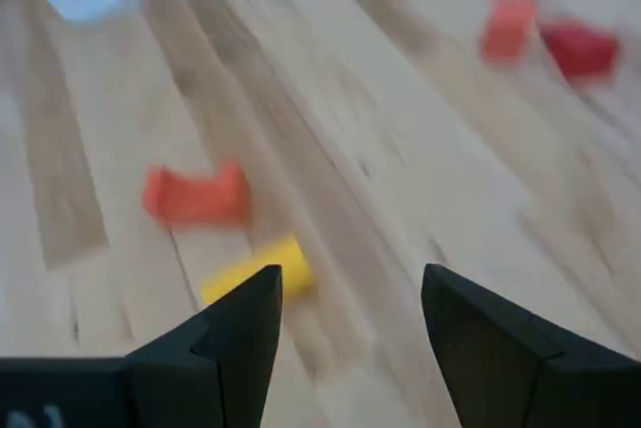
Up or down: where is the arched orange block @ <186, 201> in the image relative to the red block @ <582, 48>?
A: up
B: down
B
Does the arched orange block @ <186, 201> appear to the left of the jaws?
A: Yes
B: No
A
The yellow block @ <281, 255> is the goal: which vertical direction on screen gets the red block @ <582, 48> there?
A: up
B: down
B
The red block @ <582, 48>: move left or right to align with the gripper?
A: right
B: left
B
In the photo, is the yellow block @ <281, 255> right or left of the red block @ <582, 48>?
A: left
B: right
A
